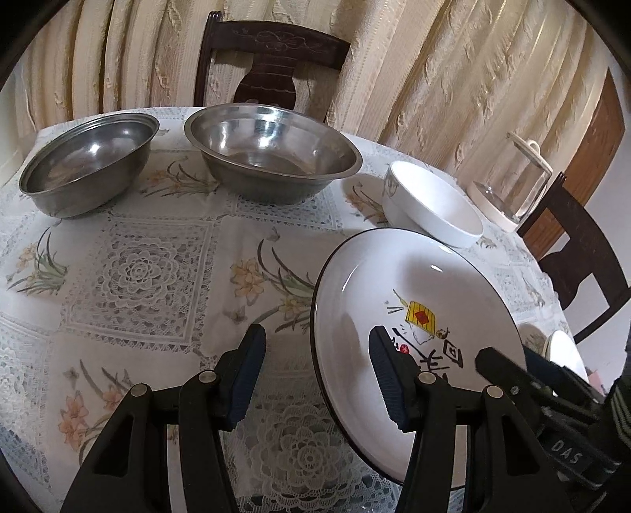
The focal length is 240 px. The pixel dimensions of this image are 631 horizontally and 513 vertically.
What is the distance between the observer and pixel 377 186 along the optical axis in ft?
0.945

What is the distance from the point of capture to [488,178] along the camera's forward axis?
2.314 ft

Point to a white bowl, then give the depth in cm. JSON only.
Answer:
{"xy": [434, 203], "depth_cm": 24.9}

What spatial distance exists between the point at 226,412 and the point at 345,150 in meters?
0.234

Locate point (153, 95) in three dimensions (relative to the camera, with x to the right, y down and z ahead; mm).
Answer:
(-462, -486, 437)

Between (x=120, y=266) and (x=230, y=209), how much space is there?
0.096 m

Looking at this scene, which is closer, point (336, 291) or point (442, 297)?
point (336, 291)

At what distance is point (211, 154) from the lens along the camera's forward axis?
0.457ft

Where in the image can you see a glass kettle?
[516,182]

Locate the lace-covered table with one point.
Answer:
(133, 276)

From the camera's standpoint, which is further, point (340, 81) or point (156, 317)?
point (340, 81)

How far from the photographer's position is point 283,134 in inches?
9.00

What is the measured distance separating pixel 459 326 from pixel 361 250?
10.6 cm

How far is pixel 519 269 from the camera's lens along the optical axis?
30.4cm

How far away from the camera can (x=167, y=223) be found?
0.152 meters

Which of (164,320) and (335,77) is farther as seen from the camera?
(335,77)

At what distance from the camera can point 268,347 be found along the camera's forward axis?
123 millimetres

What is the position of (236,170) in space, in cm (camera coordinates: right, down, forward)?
(-5.6, -6.7, 15.2)

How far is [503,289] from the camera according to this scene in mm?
243

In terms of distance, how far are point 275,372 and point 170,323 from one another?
62 mm

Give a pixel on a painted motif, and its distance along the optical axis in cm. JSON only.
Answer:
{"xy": [421, 317], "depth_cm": 16.1}
